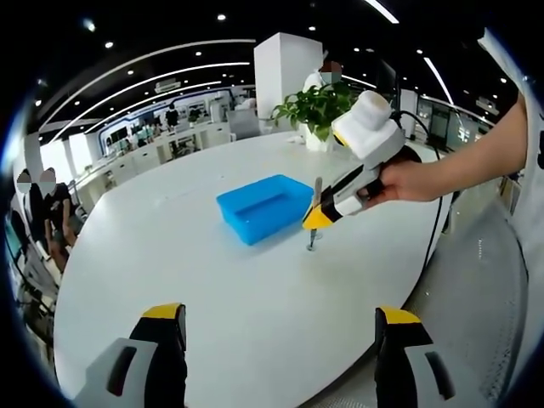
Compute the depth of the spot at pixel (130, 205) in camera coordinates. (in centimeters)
It's 48.2 cm away.
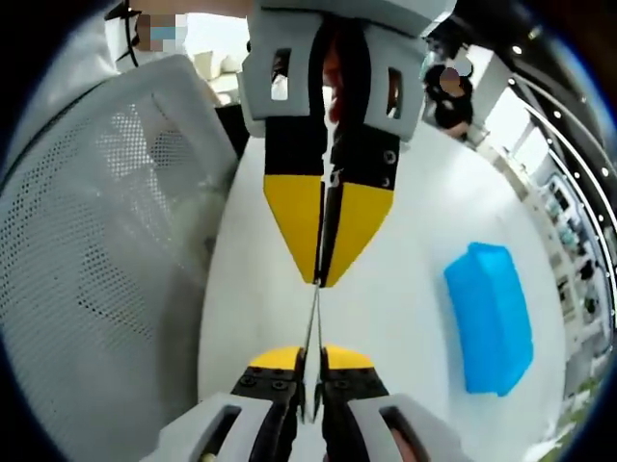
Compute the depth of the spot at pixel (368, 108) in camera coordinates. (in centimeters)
It's 6.2 cm away.
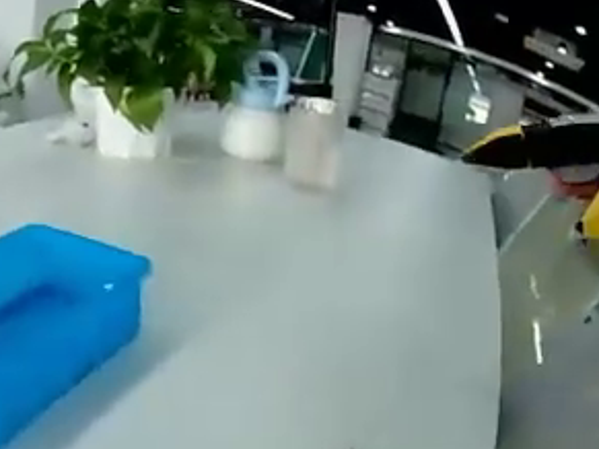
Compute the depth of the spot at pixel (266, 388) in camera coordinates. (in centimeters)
It's 25.3 cm away.
